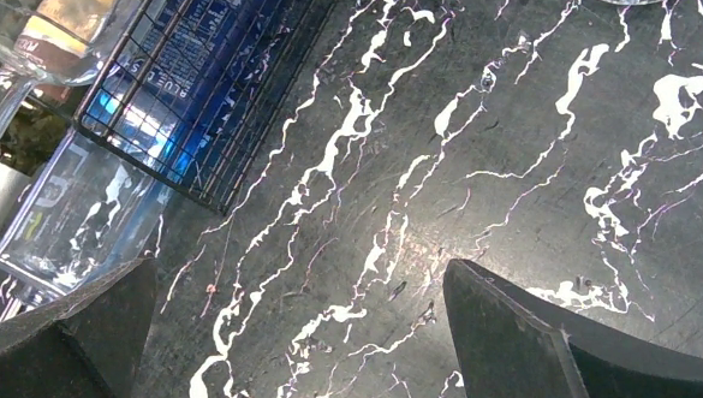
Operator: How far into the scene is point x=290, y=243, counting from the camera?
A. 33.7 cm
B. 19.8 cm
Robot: A
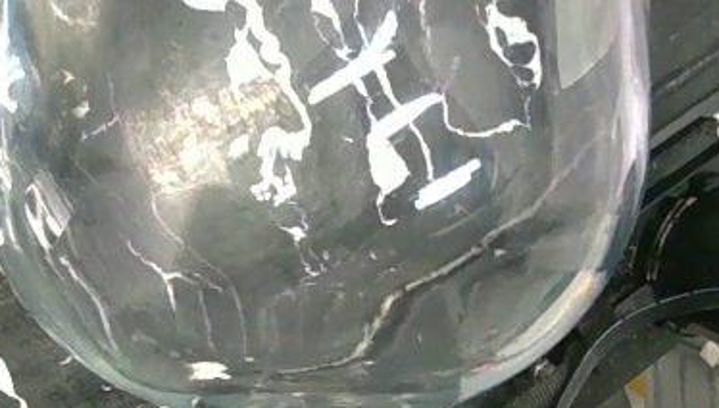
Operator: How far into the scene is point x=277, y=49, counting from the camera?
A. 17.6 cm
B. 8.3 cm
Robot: B
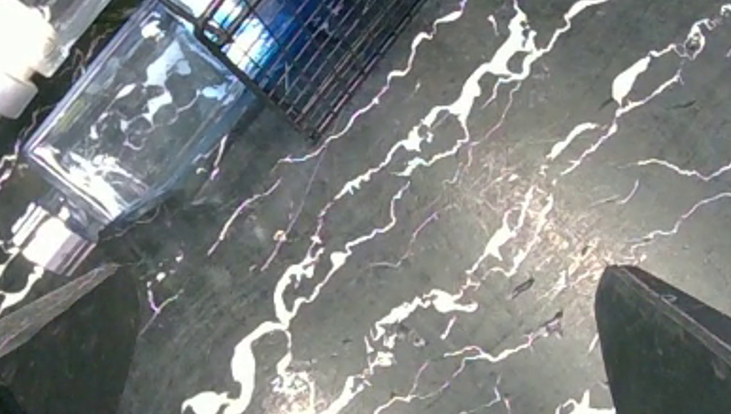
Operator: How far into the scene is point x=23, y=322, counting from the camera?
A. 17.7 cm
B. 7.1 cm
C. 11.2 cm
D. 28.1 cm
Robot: C
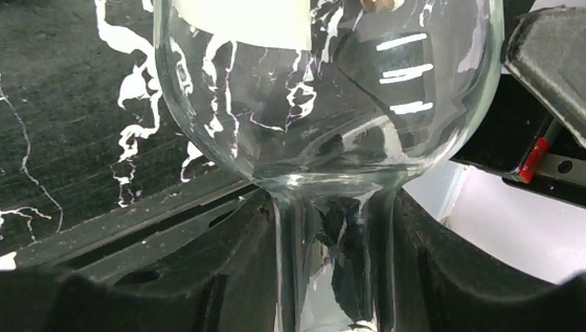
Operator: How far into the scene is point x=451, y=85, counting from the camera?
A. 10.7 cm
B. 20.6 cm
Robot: A
